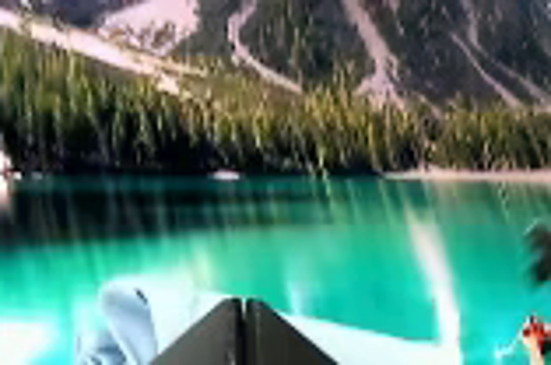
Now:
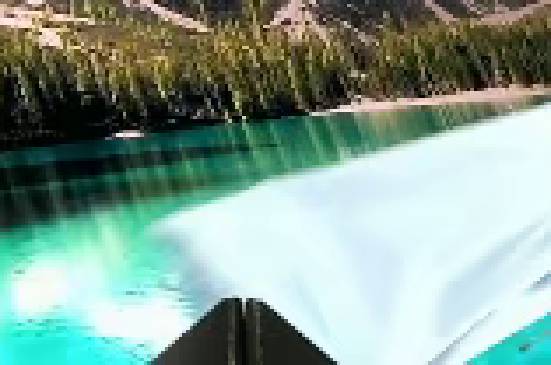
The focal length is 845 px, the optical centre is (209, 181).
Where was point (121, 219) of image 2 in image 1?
[212, 245]
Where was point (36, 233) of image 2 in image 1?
[142, 248]
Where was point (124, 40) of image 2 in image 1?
[230, 92]
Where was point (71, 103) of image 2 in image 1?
[181, 142]
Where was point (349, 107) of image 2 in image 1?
[418, 173]
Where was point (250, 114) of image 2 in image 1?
[331, 169]
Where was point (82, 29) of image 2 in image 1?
[196, 80]
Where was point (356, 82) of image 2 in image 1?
[426, 152]
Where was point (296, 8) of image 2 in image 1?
[379, 80]
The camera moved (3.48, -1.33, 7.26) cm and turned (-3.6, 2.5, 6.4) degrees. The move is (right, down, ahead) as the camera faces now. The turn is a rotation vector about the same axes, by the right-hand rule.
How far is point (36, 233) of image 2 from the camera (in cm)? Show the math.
Same point in image 1: (142, 248)
Lens distortion: small
With the camera's turn undone = (142, 248) rotated by (3.6, -2.5, -6.4) degrees = (110, 204)
Parallax in x = 110 - 36 = 74 px
Pixels from centre = 110 - 209 = -99 px
Depth = (focal length * move right - pixels from centre * move ahead) / parallax = (845 * 3.48 - (-99) * 7.26) / 74 = (2940.6 - (-718.74)) / 74 = 3659.34 / 74 = 49.5 cm
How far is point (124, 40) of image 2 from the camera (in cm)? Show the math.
Same point in image 1: (230, 92)
Lens distortion: small
With the camera's turn undone = (230, 92) rotated by (3.6, -2.5, -6.4) degrees = (180, 38)
Parallax in x = 180 - 124 = 56 px
Pixels from centre = 180 - 209 = -29 px
Depth = (focal length * move right - pixels from centre * move ahead) / parallax = (845 * 3.48 - (-29) * 7.26) / 56 = (2940.6 - (-210.54)) / 56 = 3151.14 / 56 = 56.3 cm
